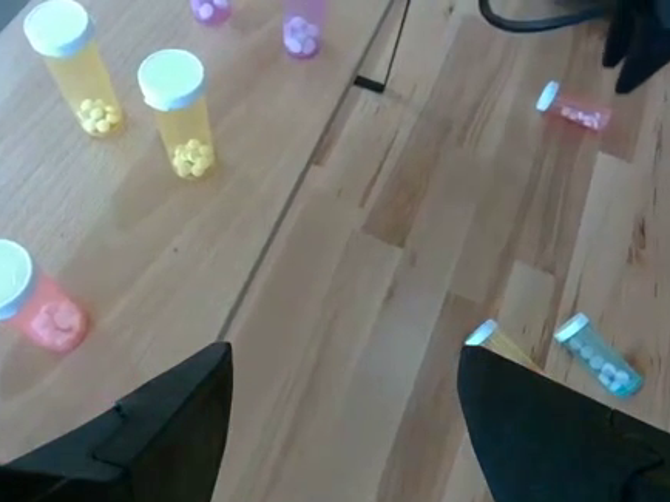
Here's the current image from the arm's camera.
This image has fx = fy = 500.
Question: If I stand where the camera is, which way do I move my hand to go from the pill bottle @ x=57, y=25 to the white cap @ x=172, y=70, left or right?
Answer: right

Question: Would pushing the pill bottle @ x=57, y=25 toward the white cap @ x=172, y=70 send it rightward in this image?
Answer: yes

